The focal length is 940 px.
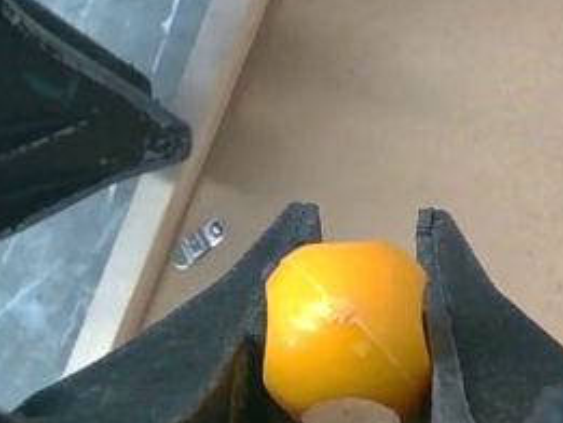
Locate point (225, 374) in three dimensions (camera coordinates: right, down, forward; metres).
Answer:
(-0.004, 0.013, 0.082)

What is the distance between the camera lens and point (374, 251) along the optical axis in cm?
9.8

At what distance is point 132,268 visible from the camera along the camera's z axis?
1.143 ft

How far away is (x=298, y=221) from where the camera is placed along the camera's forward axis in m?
0.135

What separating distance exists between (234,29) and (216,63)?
0.044ft

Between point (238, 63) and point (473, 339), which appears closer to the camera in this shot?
point (473, 339)

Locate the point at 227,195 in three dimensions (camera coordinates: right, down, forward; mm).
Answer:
(-17, -6, 328)

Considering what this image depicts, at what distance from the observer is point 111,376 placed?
0.083 metres

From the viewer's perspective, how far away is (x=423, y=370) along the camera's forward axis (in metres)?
0.093

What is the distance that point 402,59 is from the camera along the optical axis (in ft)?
0.955

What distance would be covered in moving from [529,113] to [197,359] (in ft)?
0.673

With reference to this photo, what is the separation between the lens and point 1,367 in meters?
0.387

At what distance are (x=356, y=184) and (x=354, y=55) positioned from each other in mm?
42

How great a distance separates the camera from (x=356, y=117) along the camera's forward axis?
301 mm

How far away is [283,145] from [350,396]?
0.743 ft

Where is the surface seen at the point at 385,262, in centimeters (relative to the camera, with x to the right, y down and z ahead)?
(1.1, 0.5, 9.7)

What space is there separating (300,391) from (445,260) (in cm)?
2.9

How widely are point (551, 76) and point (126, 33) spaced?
167 millimetres

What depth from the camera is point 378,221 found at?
0.975ft
